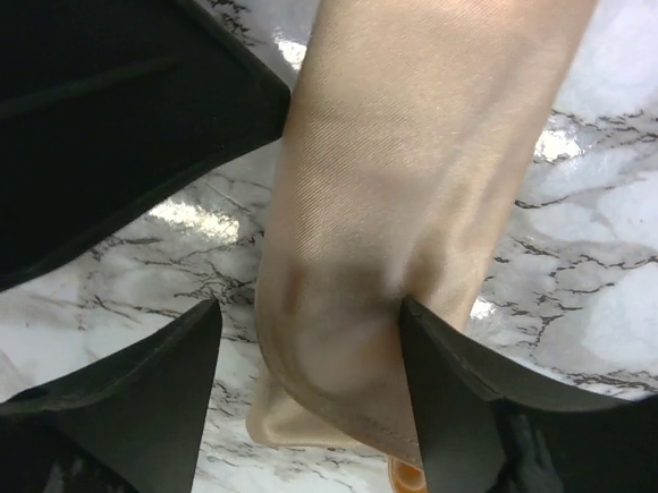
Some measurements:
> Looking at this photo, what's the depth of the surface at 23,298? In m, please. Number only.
0.167
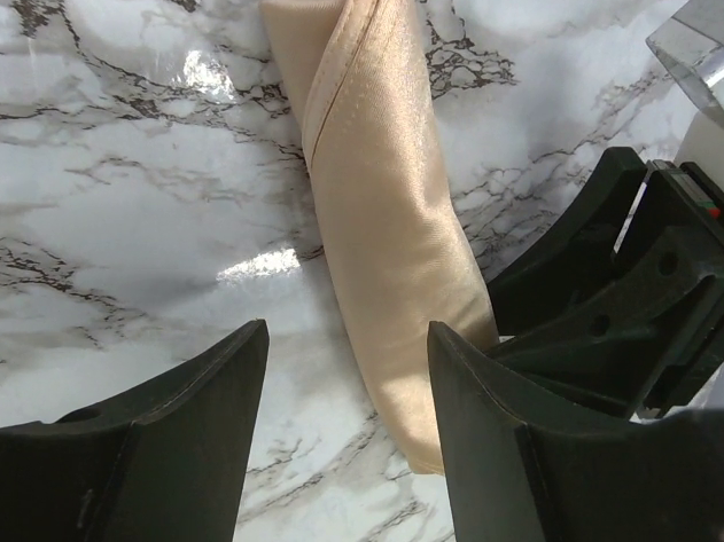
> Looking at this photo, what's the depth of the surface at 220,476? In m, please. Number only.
0.100
